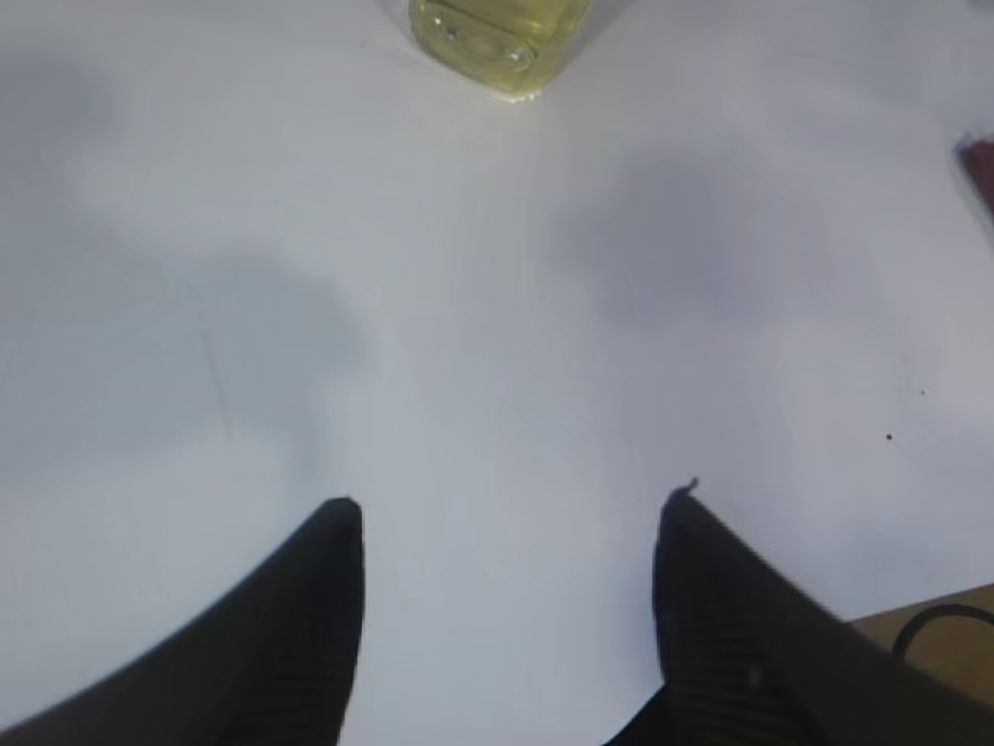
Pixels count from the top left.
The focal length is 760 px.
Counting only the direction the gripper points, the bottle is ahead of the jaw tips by 18.5 cm.
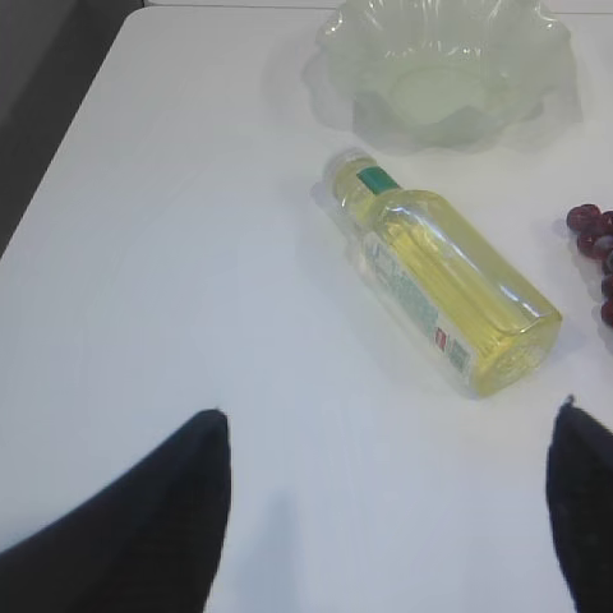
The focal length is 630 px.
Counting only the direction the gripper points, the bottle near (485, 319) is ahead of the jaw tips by 22.7 cm.
